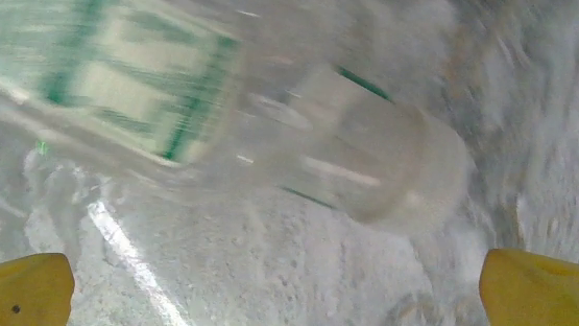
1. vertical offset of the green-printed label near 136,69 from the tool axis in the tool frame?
It's 4.5 cm up in the gripper's frame.
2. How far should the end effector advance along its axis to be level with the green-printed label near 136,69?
Still 1.1 cm.
